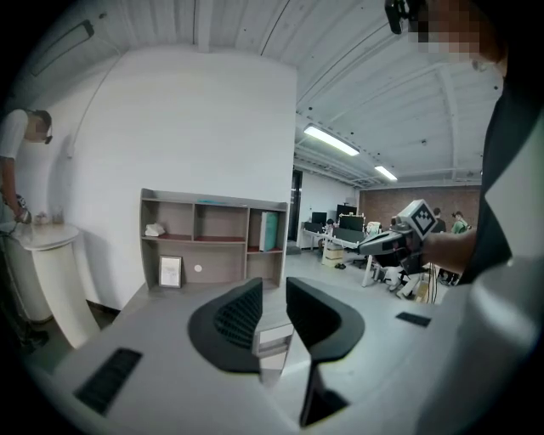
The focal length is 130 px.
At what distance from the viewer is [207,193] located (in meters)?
0.758

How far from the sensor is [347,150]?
199.7 centimetres

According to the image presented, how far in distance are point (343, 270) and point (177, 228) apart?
132.92 inches

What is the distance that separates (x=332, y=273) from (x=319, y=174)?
3.441 m

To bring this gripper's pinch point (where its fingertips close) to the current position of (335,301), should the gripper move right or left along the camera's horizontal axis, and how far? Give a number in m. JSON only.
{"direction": "right", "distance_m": 0.027}

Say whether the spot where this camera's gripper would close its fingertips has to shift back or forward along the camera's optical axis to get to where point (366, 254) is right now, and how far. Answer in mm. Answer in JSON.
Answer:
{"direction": "forward", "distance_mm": 149}

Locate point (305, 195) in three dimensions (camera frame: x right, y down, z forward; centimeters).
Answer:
(111.9, -72.5, 427.2)

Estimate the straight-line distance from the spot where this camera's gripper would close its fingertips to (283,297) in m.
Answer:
0.785

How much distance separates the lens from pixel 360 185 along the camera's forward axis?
487.1cm

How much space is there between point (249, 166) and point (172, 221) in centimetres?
62.5

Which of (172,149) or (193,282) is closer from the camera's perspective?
(172,149)

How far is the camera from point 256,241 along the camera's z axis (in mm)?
913

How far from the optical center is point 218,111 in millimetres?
727

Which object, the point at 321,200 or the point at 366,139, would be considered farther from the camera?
the point at 321,200

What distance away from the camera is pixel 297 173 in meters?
4.099

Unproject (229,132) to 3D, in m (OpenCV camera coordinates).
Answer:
(-0.306, -0.588, 0.775)

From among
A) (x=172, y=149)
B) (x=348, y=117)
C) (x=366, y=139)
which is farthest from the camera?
(x=366, y=139)

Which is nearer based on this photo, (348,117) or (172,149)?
(172,149)

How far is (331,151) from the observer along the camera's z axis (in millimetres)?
2850

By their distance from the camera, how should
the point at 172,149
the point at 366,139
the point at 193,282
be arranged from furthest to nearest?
1. the point at 366,139
2. the point at 193,282
3. the point at 172,149

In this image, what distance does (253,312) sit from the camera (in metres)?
0.085

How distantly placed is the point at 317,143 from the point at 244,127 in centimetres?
235.6

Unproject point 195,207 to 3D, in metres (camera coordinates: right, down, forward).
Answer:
(-0.444, -0.053, 0.673)

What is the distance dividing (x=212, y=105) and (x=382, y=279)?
3862mm

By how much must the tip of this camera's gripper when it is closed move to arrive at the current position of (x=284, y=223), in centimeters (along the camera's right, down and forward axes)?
(6.9, -0.6, 74.9)

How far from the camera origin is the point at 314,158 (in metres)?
3.143

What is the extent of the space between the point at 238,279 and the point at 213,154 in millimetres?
898
